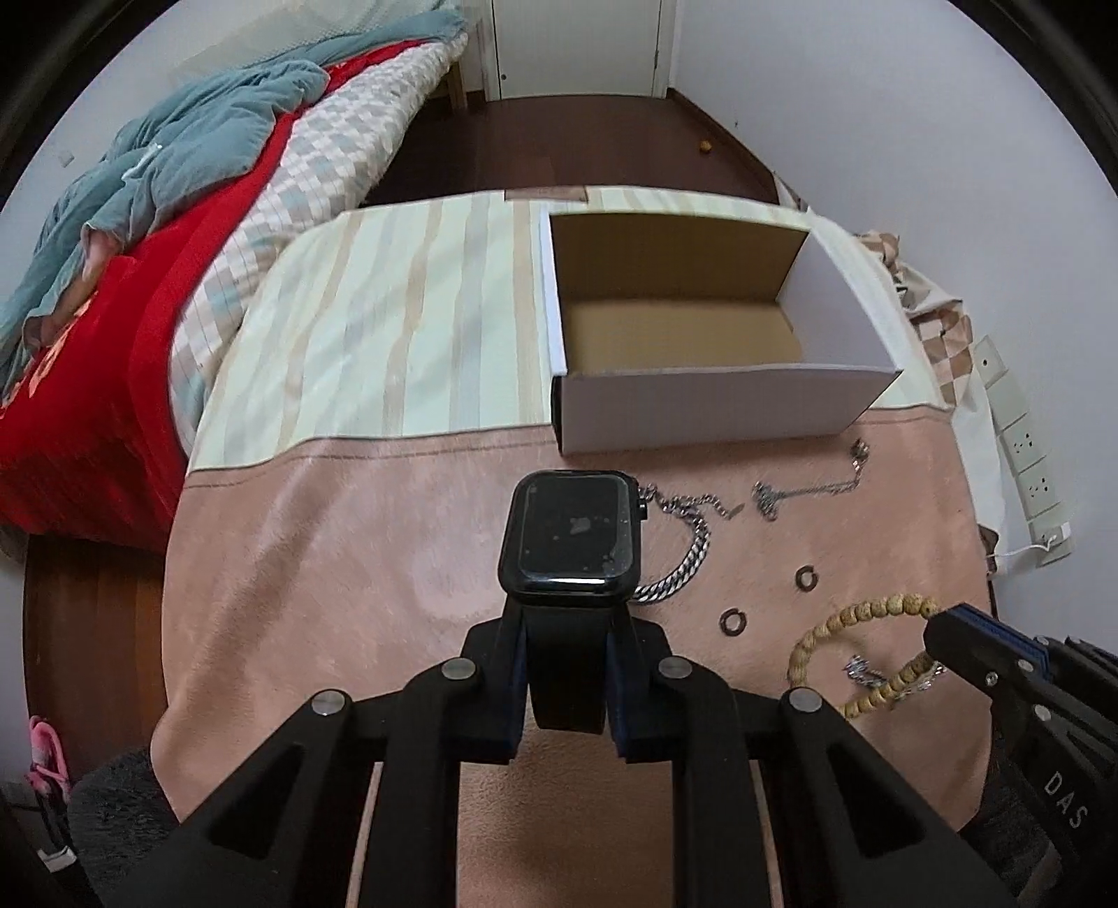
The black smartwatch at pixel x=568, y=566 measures 2.8 centimeters across.
